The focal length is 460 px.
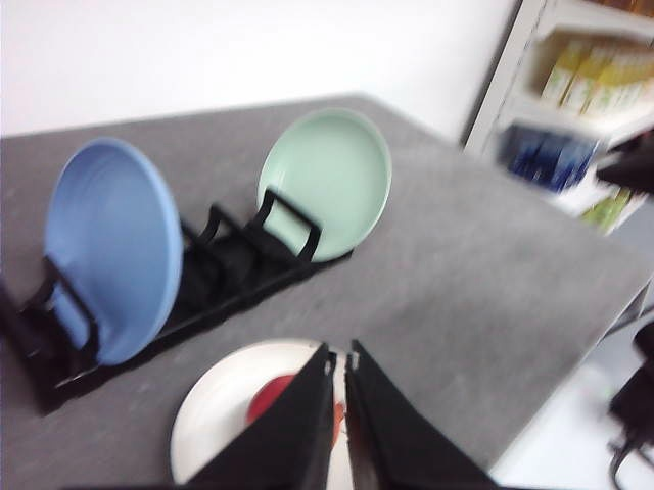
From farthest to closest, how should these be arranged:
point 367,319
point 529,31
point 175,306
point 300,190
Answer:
point 529,31 → point 300,190 → point 367,319 → point 175,306

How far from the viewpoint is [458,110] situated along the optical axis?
1663 mm

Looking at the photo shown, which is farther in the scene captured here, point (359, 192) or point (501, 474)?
point (359, 192)

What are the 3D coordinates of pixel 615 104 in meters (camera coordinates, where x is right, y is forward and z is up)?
(0.930, 1.575, 0.472)

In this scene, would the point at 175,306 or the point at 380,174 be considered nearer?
the point at 175,306

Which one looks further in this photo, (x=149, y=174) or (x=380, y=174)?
(x=380, y=174)

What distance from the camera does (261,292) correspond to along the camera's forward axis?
55.4 centimetres

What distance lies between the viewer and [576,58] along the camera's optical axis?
1522mm

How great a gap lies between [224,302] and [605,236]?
749mm

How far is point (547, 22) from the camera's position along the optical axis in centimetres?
148.3

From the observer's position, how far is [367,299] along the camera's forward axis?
0.608 meters

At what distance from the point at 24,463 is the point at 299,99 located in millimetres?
925

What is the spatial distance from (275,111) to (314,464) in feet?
3.309

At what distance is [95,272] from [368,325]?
0.308 m

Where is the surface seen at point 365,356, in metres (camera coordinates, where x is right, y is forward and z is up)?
(0.006, 0.115, -0.028)

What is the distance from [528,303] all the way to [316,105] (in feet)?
2.238

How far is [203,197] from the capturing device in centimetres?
70.7

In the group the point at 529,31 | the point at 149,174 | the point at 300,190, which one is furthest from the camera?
the point at 529,31

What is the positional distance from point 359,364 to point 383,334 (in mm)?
464

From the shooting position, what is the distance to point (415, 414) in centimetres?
8.8

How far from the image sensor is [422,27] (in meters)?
1.271

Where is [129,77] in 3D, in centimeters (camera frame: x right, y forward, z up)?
(-36.1, 80.0, 28.7)

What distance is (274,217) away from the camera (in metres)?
0.641
